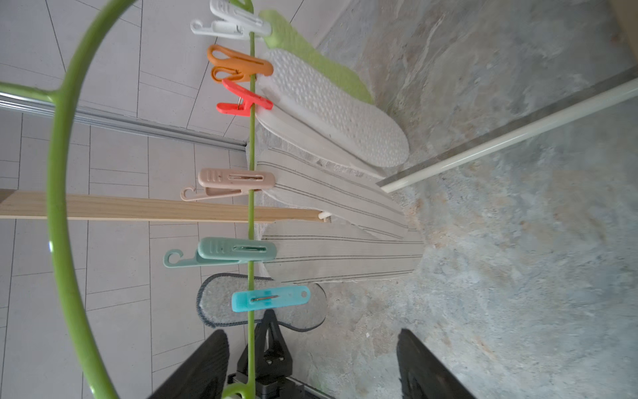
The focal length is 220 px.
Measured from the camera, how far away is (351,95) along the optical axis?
0.845 feet

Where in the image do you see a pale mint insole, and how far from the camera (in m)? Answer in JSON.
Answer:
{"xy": [320, 62], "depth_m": 0.250}

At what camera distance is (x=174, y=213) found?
0.318 meters

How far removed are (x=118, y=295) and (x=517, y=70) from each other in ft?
2.921

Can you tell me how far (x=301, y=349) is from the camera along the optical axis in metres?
0.576

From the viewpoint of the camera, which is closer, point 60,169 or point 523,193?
point 60,169

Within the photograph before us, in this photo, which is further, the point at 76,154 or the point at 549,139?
the point at 76,154

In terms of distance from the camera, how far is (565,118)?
0.225m

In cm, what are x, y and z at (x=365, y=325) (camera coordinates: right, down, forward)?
(10.6, 20.1, 42.1)

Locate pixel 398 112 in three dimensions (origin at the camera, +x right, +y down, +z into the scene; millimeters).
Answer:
(148, -152, 367)

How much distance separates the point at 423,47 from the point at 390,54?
0.057m

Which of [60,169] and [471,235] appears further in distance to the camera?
[471,235]

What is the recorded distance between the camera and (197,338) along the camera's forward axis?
26.39 inches

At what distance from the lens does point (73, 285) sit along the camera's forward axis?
0.357 ft

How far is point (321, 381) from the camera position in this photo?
0.517m

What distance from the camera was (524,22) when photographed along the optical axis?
25.1cm

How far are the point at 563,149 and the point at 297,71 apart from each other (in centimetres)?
28.0

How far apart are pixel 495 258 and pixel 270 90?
312 millimetres
